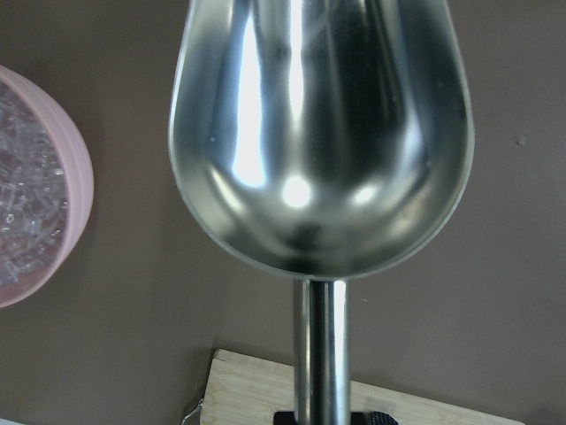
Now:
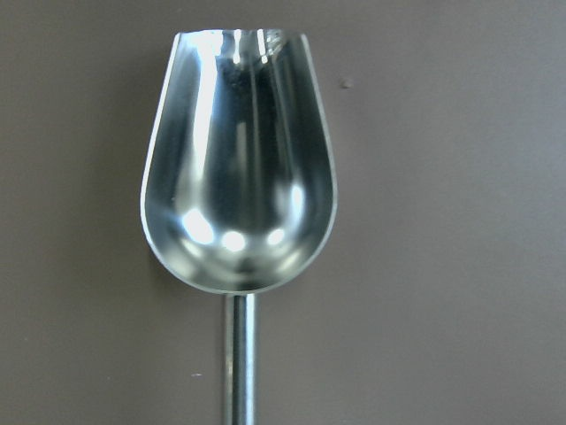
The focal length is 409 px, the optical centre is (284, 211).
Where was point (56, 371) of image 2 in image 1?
[285, 285]
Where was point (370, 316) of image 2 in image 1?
[492, 302]
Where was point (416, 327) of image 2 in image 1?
[519, 315]
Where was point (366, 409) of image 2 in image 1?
[468, 353]
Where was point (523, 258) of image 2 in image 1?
out of view
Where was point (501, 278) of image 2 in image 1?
out of view
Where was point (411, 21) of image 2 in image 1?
out of view
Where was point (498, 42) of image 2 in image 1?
out of view
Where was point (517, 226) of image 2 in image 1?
out of view
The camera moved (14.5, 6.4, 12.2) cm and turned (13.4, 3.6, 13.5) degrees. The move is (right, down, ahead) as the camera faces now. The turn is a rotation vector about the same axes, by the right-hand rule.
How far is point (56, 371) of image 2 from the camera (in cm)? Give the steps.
Same point in image 1: (285, 285)
Lens distortion: small
Without the rotation = (285, 285) rotated by (-13.4, -3.6, -13.5) degrees = (289, 390)
Disparity in x = 289 - 56 = 233 px
Pixels from centre = 289 - 284 = 5 px
Depth = (focal length * move right - pixels from centre * move ahead) / disparity = (409 * 14.5 - 5 * 12.2) / 233 = (5930.5 - 61) / 233 = 5869.5 / 233 = 25.2 cm
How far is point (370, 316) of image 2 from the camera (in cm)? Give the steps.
Same point in image 1: (492, 302)
Lens distortion: small
Without the rotation = (492, 302) rotated by (-13.4, -3.6, -13.5) degrees = (501, 352)
Disparity in x = 501 - 370 = 131 px
Pixels from centre = 501 - 284 = 217 px
Depth = (focal length * move right - pixels from centre * move ahead) / disparity = (409 * 14.5 - 217 * 12.2) / 131 = (5930.5 - 2647.4) / 131 = 3283.1 / 131 = 25.1 cm
